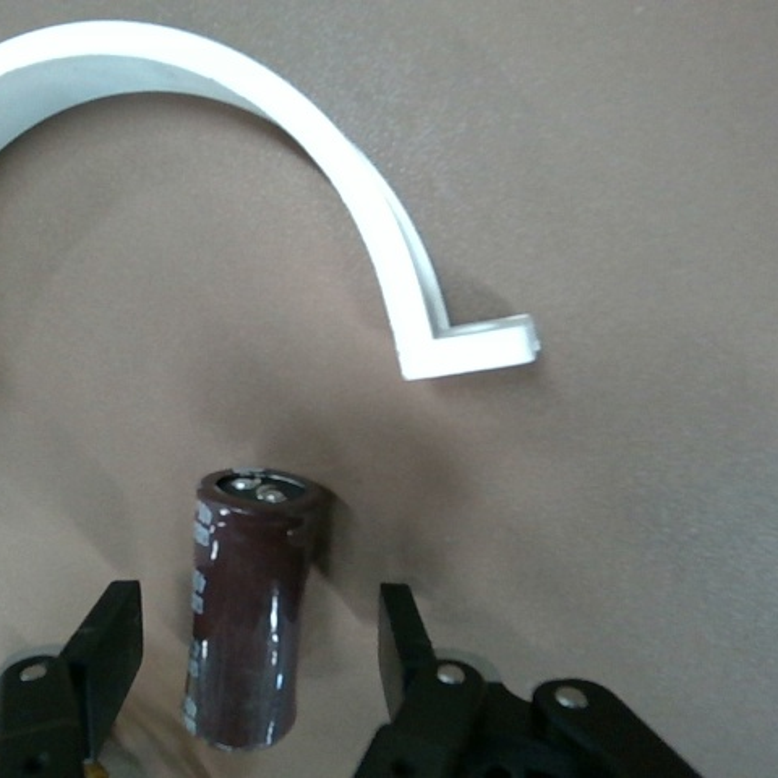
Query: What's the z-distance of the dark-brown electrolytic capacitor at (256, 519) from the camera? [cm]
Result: The depth is 13.9 centimetres.
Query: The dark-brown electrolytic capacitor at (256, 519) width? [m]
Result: The dark-brown electrolytic capacitor at (256, 519): about 0.026 metres.
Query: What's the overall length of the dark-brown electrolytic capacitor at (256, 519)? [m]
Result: About 0.066 metres, I think.
